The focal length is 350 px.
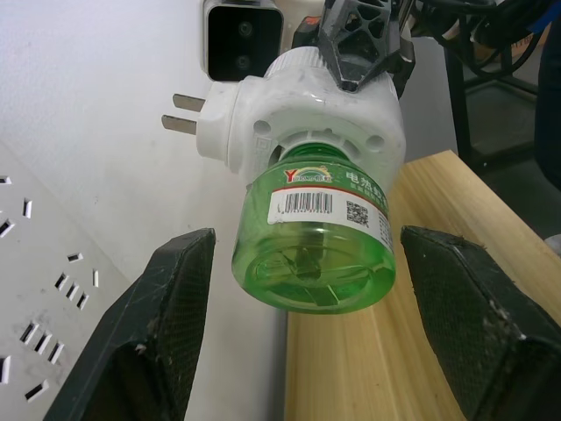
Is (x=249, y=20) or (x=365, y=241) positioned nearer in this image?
(x=365, y=241)

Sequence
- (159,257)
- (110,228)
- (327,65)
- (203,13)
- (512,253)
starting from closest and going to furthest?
(159,257), (327,65), (203,13), (110,228), (512,253)

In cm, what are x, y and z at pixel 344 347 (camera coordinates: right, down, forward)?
(7.1, 14.0, 35.8)

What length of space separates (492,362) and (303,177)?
0.057 meters

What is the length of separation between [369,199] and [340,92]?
3.7 centimetres

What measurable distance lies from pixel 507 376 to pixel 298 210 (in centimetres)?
5.3

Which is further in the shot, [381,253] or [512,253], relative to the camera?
[512,253]

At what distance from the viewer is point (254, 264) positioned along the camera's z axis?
0.300 ft

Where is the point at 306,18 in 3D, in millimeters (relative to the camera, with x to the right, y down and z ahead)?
(15, -95, 169)

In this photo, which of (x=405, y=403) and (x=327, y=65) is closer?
(x=327, y=65)

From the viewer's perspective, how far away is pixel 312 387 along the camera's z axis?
0.335m

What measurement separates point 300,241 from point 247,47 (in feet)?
0.450

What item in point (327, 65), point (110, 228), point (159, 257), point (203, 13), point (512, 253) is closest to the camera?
point (159, 257)

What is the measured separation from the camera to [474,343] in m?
0.068

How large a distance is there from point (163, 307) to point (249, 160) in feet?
0.225

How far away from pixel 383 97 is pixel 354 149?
19 millimetres

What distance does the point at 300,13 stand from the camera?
0.575 feet

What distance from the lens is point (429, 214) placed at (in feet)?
1.482

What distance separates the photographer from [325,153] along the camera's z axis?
108mm

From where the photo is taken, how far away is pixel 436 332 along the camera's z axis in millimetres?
83

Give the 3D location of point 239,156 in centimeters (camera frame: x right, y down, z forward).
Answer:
(-1.3, -2.0, 12.3)

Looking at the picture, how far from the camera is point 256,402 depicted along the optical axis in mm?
363

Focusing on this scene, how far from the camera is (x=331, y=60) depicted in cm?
11.5
